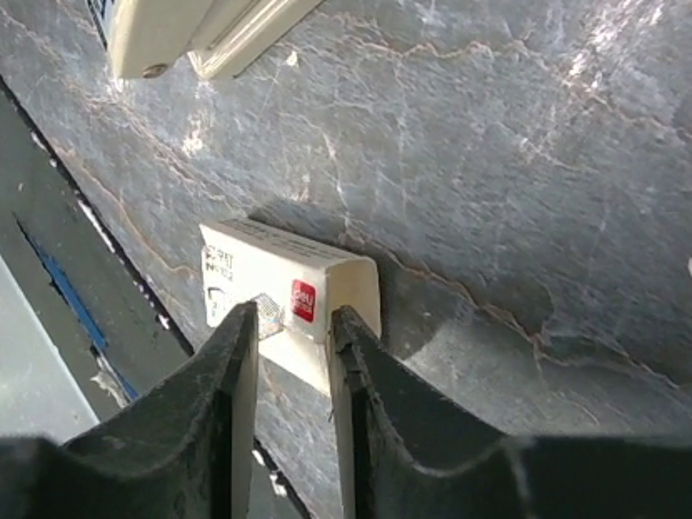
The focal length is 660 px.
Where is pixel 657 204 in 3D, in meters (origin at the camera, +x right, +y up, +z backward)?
(0.049, 0.009, -0.106)

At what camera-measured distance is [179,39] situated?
0.142m

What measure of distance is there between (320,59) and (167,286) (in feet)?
0.400

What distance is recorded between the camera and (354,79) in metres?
0.143

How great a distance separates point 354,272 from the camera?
5.82 inches

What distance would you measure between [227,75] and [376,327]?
0.076 meters

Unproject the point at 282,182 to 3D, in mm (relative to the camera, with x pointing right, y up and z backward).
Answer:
(-17, 20, -171)

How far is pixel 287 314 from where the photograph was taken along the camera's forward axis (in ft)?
0.502

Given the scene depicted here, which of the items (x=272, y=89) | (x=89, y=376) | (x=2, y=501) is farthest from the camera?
(x=89, y=376)

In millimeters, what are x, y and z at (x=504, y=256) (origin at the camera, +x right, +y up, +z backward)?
(31, 1, -130)

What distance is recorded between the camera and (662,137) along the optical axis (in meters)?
0.103

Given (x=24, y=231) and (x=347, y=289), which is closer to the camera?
(x=347, y=289)

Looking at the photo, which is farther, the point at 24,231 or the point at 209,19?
the point at 24,231

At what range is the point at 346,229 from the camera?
16.0cm

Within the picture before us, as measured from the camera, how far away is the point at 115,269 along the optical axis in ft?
0.872

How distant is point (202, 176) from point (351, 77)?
0.238 ft

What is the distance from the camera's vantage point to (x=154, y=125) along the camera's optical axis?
21.0 cm

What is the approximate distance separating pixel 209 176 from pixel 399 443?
139 mm

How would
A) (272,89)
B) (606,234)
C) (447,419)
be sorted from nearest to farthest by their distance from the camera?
(447,419) < (606,234) < (272,89)

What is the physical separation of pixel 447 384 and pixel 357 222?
43 millimetres

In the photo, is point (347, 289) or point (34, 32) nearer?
point (347, 289)

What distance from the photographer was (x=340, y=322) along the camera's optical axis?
0.127m
